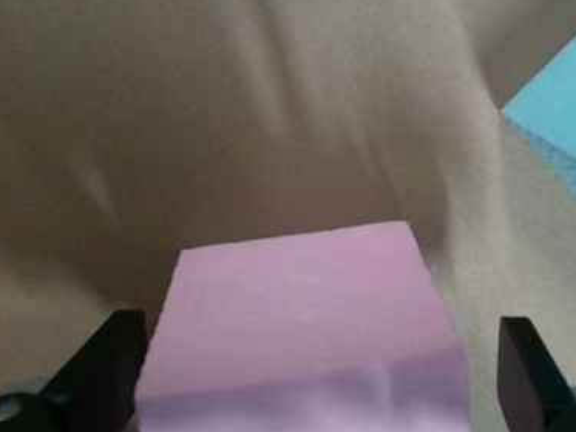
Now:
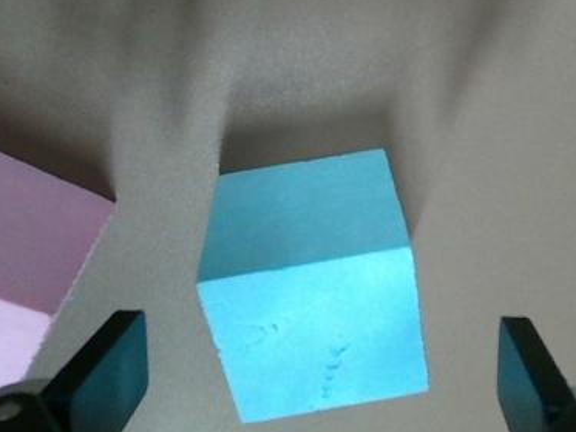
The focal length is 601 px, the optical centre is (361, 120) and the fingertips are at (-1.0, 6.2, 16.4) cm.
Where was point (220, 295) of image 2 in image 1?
out of view
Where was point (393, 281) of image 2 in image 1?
out of view
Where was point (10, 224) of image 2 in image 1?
[327, 289]
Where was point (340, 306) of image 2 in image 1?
out of view
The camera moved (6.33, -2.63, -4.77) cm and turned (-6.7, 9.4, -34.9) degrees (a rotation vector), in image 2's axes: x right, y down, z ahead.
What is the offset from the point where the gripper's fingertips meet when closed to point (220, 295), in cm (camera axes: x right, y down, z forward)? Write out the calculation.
Match in image 1: out of view, so can't triangulate
Depth ≈ 16.6 cm
Right of the camera = (x - centre x) × depth / focal length = (220 - 361) × 16.6 / 601 = -3.9 cm
Down from the camera = (y - centre y) × depth / focal length = (295 - 120) × 16.6 / 601 = 4.8 cm
From the fingertips = (right, down, depth) - fingertips = (-3.9, 4.8, 16.6) - (-1.0, 6.2, 16.4) = (-2.9, -1.4, 0.2) cm
Between the fingers? maybe
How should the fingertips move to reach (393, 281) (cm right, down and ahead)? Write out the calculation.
Match in image 1: out of view, so can't triangulate
Depth ≈ 16.9 cm
Right of the camera = (x - centre x) × depth / focal length = (393 - 361) × 16.9 / 601 = 0.9 cm
Down from the camera = (y - centre y) × depth / focal length = (281 - 120) × 16.9 / 601 = 4.5 cm
From the fingertips = (right, down, depth) - fingertips = (0.9, 4.5, 16.9) - (-1.0, 6.2, 16.4) = (1.9, -1.7, 0.5) cm
Between the fingers? maybe
